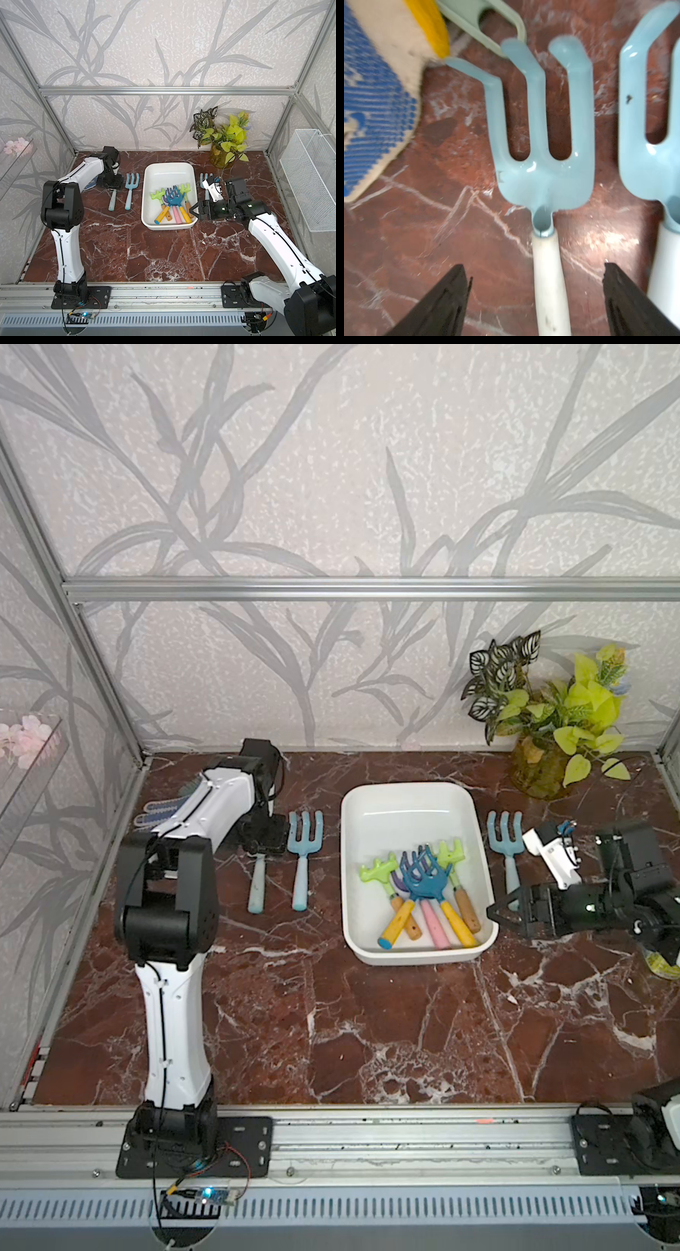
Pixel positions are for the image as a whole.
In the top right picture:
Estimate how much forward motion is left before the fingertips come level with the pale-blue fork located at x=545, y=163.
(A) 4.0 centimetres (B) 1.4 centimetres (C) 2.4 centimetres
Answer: (A)
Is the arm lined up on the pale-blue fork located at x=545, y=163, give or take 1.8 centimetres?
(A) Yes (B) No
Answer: (B)
